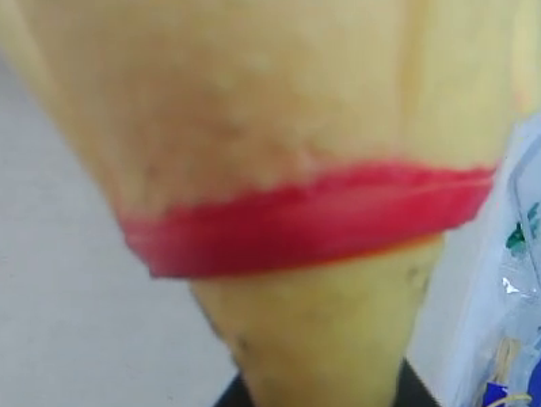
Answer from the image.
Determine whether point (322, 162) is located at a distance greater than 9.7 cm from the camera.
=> No
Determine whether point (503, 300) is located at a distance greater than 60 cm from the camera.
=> Yes
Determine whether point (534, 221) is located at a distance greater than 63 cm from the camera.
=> Yes
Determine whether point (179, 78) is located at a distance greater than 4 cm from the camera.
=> Yes
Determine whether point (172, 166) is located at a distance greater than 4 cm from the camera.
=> Yes
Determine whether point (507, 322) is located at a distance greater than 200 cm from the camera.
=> No
